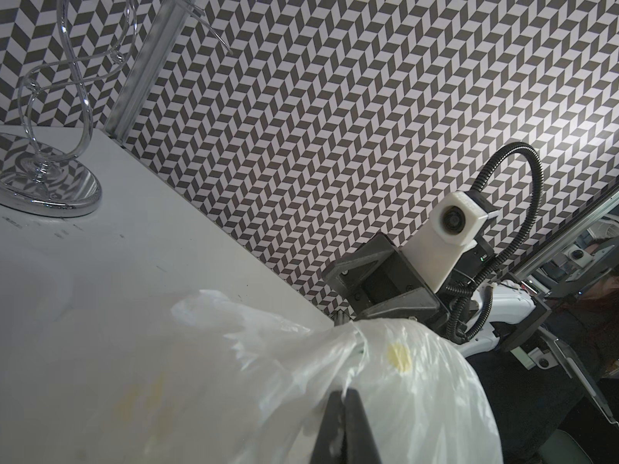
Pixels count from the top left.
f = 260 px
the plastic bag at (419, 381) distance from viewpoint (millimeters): 100
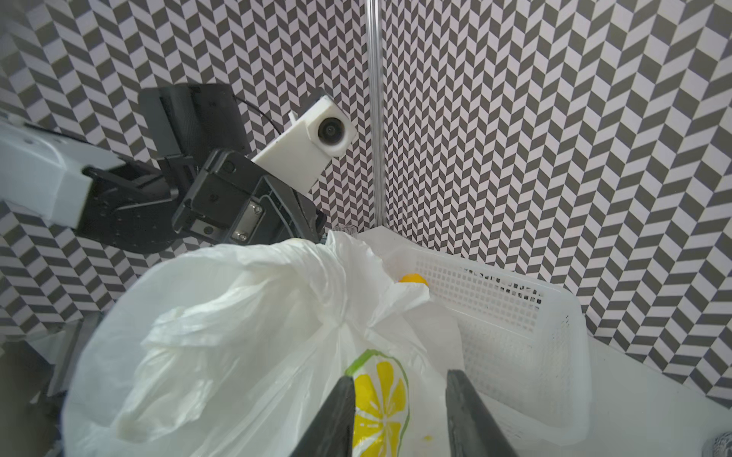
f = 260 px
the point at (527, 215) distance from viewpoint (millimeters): 527
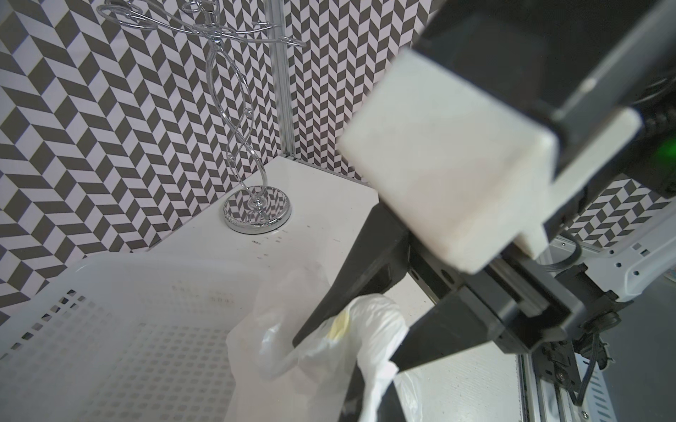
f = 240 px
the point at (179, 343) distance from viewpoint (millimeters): 369
